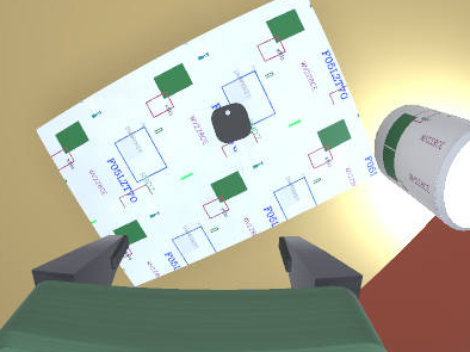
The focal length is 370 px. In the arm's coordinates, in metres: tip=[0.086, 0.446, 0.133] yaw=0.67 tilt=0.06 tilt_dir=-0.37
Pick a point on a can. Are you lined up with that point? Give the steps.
Can: pixel (446, 164)
Spot straight below the gripper: (206, 169)
Gap right in the image ≈ 0.150 m
Gap up in the image ≈ 0.028 m
Image right, in the arm's axes = (cos(yaw), sin(yaw)) = (cos(0.67), sin(0.67)) = (0.784, 0.621)
Image up, in the arm's axes = (-sin(yaw), cos(yaw)) = (-0.621, 0.784)
Move = gap right × image right + gap up × image up = 0.150 × (0.784, 0.621) + 0.028 × (-0.621, 0.784) = (0.100, 0.115) m
Goal = tip + move = (0.086, 0.446) + (0.100, 0.115) = (0.186, 0.561) m
Length of the move = √(0.100² + 0.115²) = 0.152 m
Lined up (within 0.02 m)? 0.152 ≥ 0.02, so no
